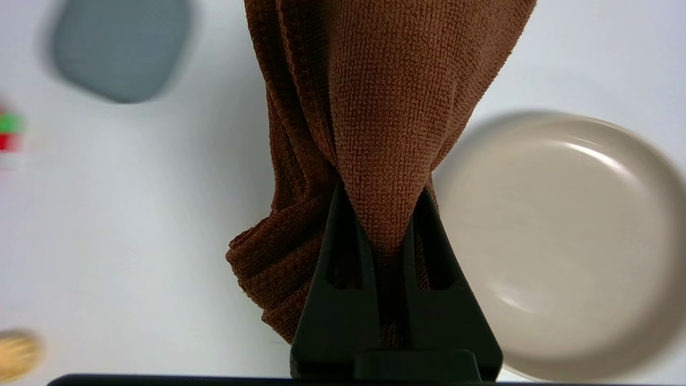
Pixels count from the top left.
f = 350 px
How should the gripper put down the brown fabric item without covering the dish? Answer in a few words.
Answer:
Lower it onto clear table space
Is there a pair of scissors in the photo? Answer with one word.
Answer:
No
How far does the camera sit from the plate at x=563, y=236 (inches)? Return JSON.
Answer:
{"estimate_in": 12.0}
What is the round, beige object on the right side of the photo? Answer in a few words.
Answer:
A plate
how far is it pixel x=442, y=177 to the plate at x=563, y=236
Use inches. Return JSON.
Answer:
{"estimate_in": 4.6}
